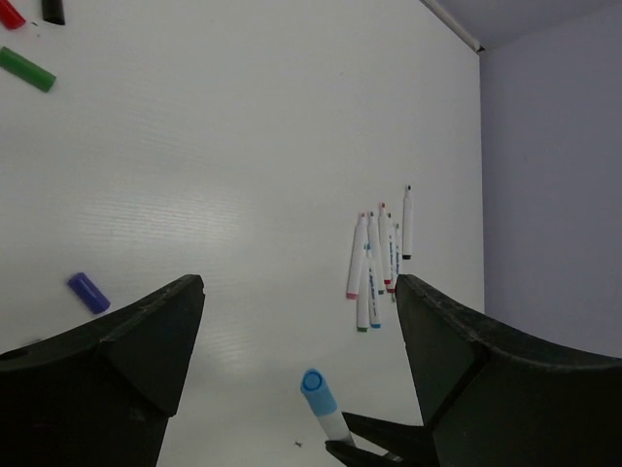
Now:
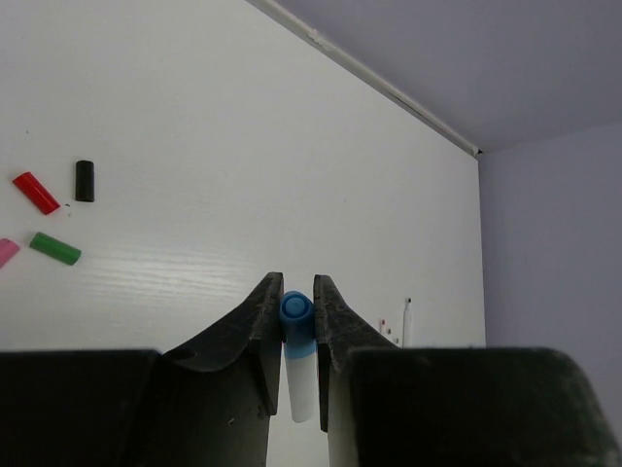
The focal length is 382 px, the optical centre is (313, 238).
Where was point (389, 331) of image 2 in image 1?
[389, 215]
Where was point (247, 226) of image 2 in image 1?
[238, 83]
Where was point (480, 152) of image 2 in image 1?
[482, 49]
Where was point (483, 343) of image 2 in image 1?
[480, 244]
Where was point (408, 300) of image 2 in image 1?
[408, 187]
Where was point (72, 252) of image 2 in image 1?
[45, 76]
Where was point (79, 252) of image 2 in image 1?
[53, 77]
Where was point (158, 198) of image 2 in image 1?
[139, 36]
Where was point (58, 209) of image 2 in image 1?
[25, 26]
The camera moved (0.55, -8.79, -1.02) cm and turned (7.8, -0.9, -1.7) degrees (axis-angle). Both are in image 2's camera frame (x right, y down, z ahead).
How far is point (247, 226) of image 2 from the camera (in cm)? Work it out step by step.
Same point in image 1: (238, 83)
Lens distortion: small
Without the rotation = (238, 83) rotated by (-7.8, 0.9, 1.7) degrees = (251, 139)
Shift in y = 139 - 226 = -87 px
Pixels from centre = 139 - 238 = -99 px
Depth = (focal length * move down - pixels from centre * move ahead) / shift = (382 * (-8.79) - (-99) * (-1.02)) / (-87) = (-3357.78 - 100.98) / (-87) = -3458.76 / (-87) = 39.8 cm
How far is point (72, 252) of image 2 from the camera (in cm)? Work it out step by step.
Same point in image 1: (45, 76)
Lens distortion: small
Without the rotation = (45, 76) rotated by (-7.8, 0.9, 1.7) degrees = (70, 128)
Shift in y = 128 - 252 = -124 px
Pixels from centre = 128 - 238 = -110 px
Depth = (focal length * move down - pixels from centre * move ahead) / shift = (382 * (-8.79) - (-110) * (-1.02)) / (-124) = (-3357.78 - 112.2) / (-124) = -3469.98 / (-124) = 28.0 cm
